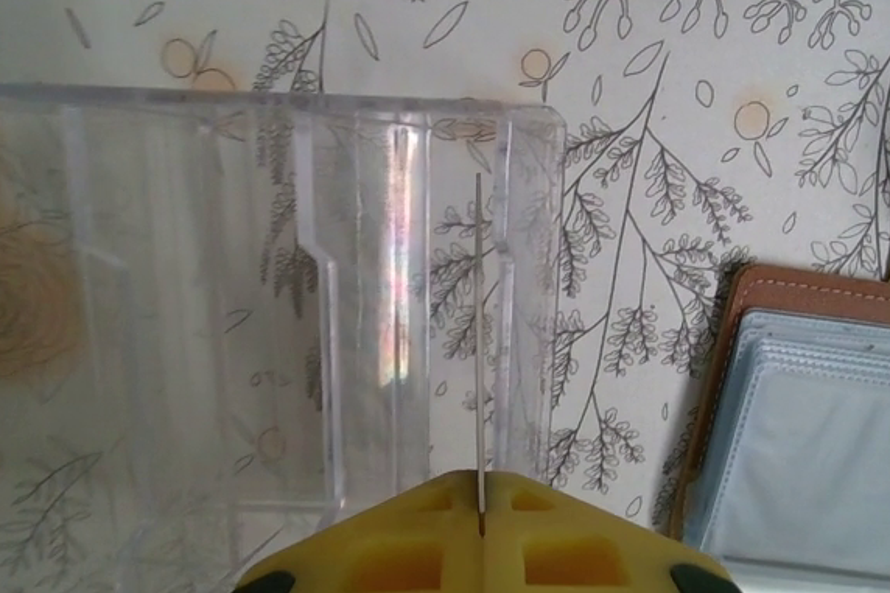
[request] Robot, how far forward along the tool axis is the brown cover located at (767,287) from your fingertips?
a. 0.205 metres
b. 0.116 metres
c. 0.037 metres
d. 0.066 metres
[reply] d
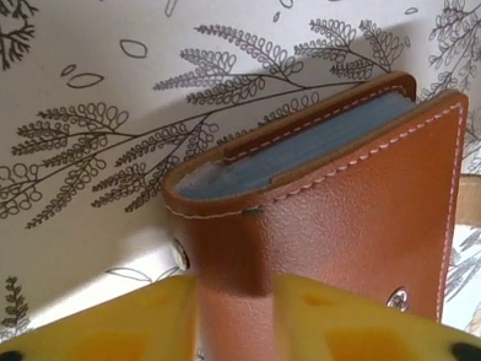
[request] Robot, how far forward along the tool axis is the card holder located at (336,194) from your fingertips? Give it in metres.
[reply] 0.009 metres.
